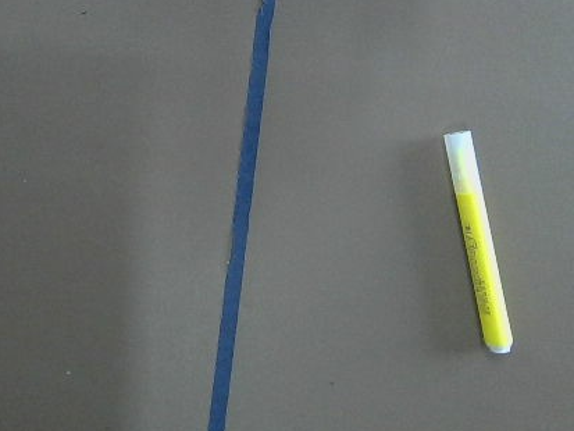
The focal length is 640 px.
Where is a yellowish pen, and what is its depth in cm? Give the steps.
Pixel: (460, 148)
Opposite edges: (456, 132), (500, 351)
Size in pixels = √((500 - 456)² + (351 - 132)²) = 223 px
Real size ≈ 13.4 cm
Distance = focal length × real size / size in pixels = 640 × 13.4 / 223 = 38.5 cm
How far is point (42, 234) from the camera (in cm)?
39.0
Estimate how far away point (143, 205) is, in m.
0.390
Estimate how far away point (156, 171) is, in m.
0.390
